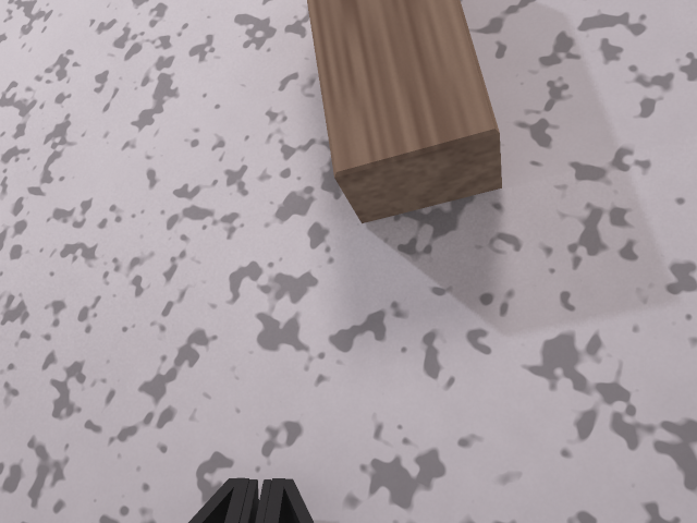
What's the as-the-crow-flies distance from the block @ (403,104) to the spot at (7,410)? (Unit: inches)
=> 4.6 inches
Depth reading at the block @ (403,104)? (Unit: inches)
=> 4.3 inches
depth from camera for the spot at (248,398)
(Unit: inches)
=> 4.8 inches
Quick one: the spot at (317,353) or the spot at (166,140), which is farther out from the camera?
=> the spot at (166,140)
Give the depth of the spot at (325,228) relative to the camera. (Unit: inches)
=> 5.2 inches
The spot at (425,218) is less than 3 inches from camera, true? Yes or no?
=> no
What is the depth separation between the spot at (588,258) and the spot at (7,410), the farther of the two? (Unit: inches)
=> 0.9 inches
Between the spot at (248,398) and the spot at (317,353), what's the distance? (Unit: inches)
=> 0.7 inches
